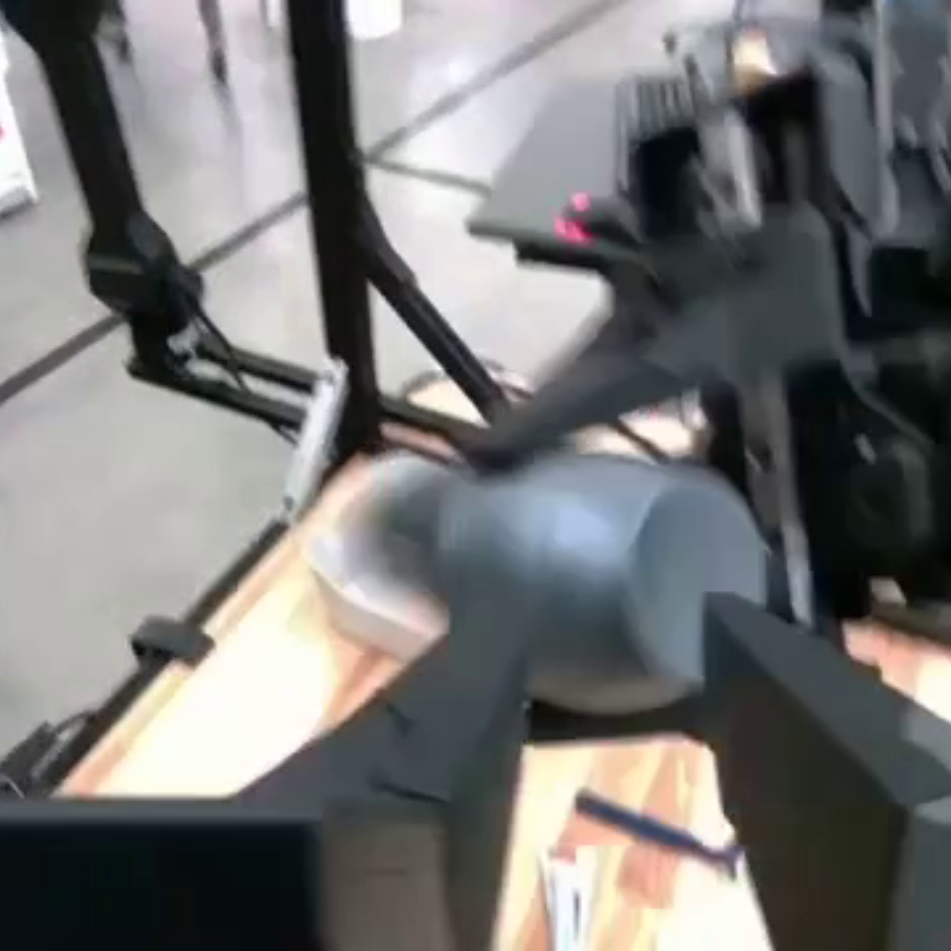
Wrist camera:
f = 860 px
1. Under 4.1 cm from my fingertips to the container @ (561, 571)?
yes
